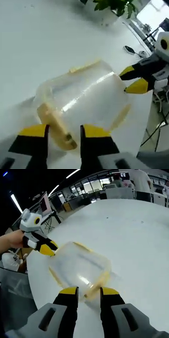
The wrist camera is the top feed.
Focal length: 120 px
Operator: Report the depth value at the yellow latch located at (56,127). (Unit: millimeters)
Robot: 121
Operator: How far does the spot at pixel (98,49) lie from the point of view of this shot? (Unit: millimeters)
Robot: 432
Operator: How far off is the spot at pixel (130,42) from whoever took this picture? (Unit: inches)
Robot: 33.2
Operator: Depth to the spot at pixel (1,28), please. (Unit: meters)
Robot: 0.207
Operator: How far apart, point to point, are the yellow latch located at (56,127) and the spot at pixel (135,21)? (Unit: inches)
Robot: 203.5
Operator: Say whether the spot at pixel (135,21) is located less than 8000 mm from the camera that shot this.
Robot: Yes
